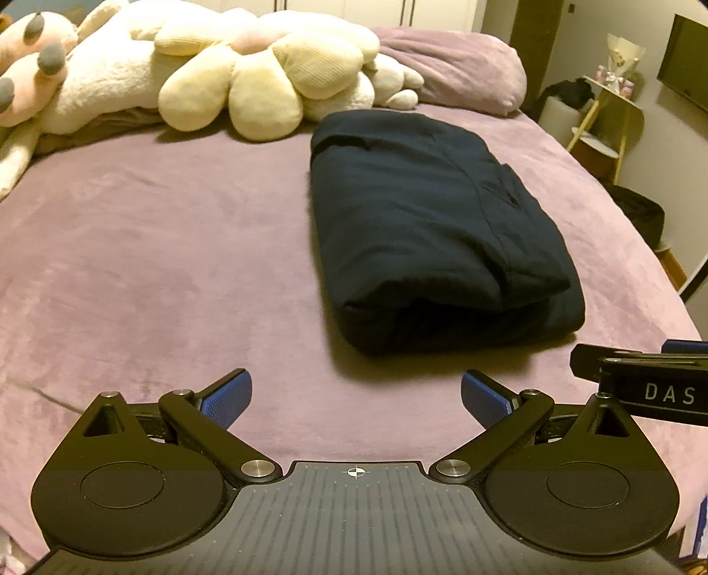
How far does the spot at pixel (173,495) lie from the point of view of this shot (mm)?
48
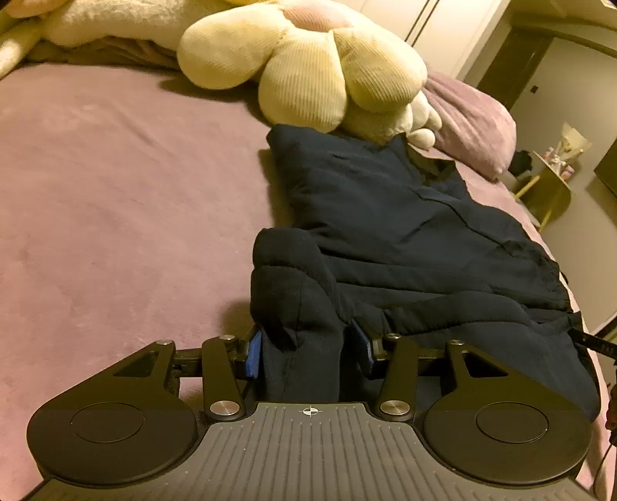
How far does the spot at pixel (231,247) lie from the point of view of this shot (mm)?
232
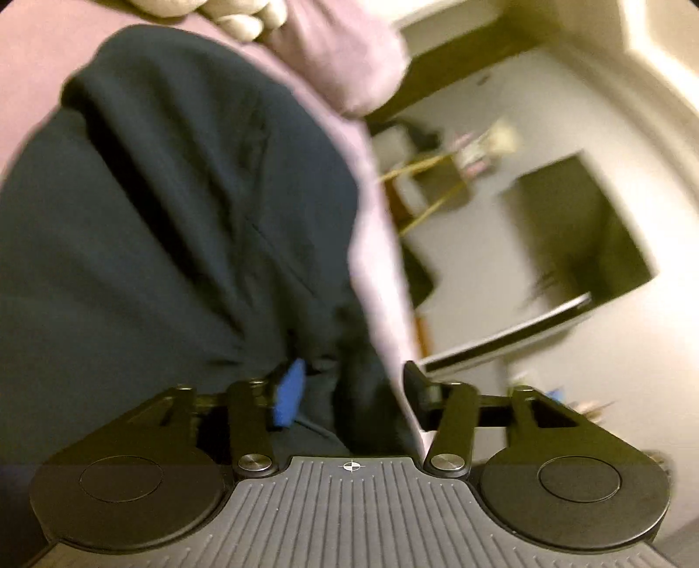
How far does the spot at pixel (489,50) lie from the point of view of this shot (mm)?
2431
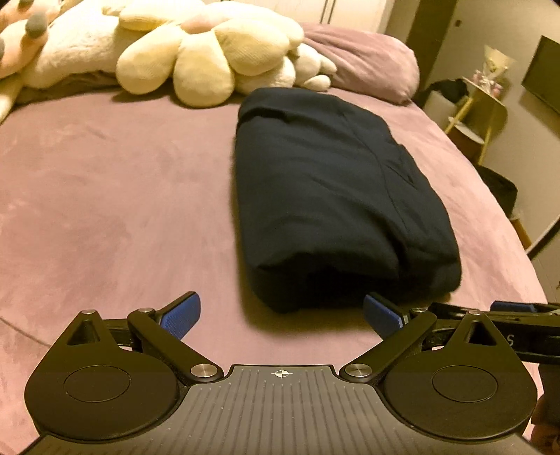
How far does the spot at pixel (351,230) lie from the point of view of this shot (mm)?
222
